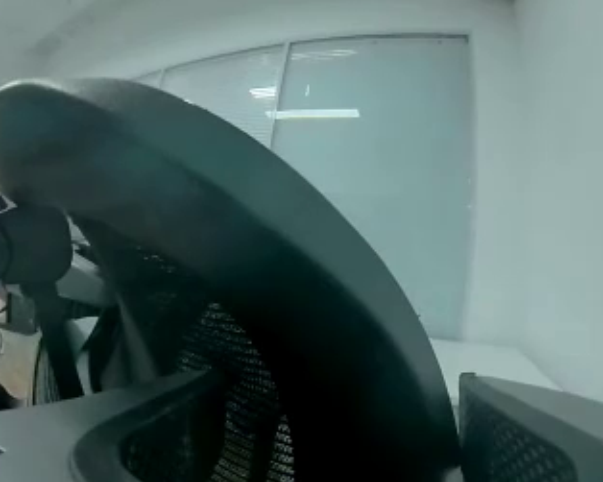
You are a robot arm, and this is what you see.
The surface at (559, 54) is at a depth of 71 cm.
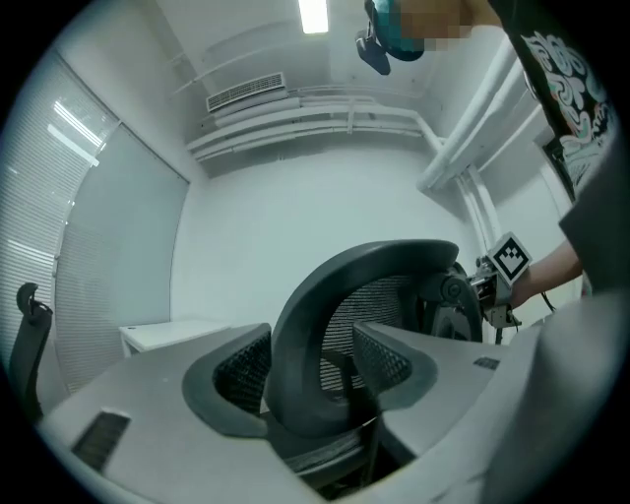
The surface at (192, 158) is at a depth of 140 cm.
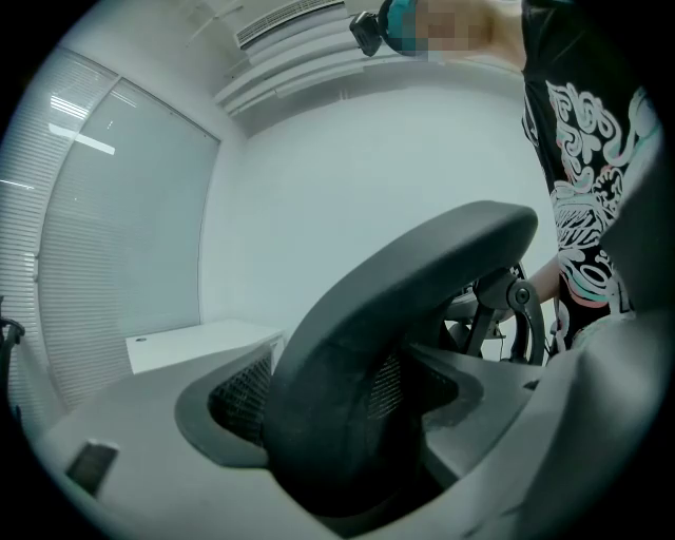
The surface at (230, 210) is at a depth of 125 cm.
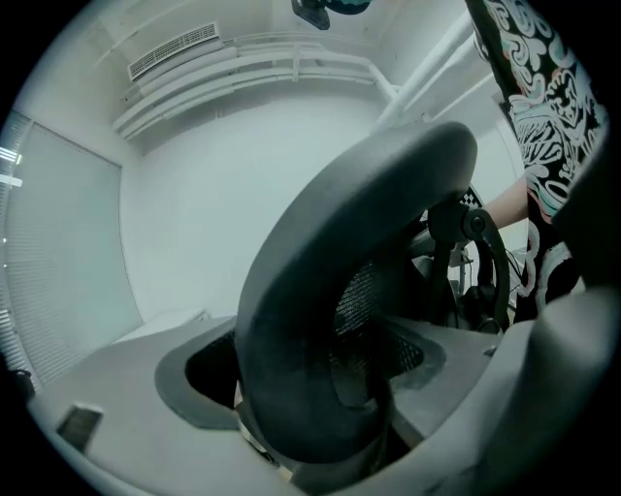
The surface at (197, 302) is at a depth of 114 cm.
